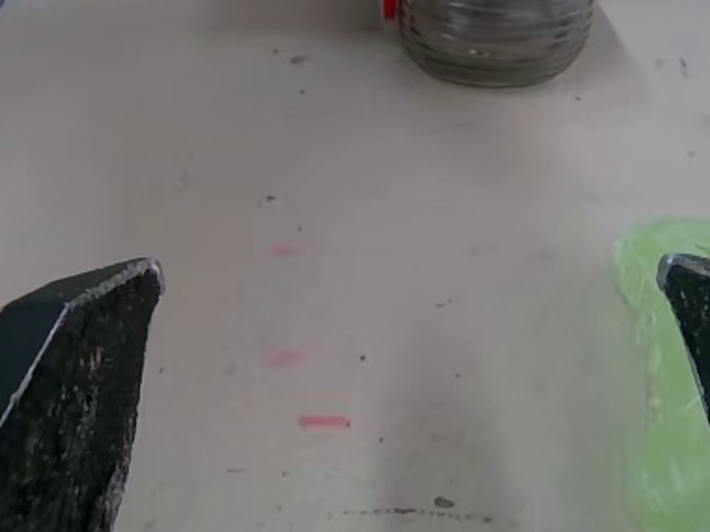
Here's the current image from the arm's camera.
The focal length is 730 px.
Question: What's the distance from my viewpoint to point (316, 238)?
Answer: 8.3 in

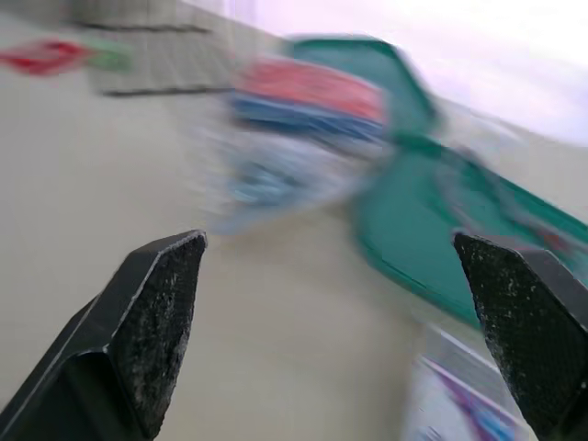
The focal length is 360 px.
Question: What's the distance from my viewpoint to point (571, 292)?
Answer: 2.5 in

